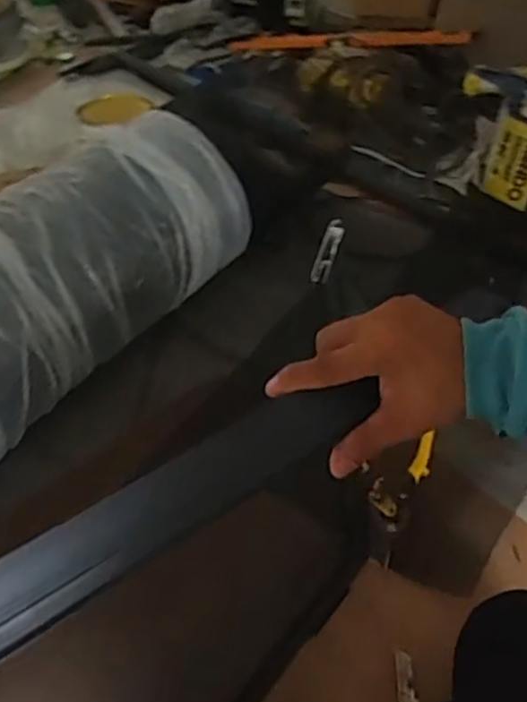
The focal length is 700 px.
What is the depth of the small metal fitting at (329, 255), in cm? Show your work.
Endpoints: (339, 219), (316, 284)
Real size ≈ 6.3 cm
Size in pixels = sqrt((339 - 316)^2 + (284 - 219)^2) = 69 px
Distance = focal length * real size / size in pixels = 700 * 6.3 / 69 = 63.9 cm
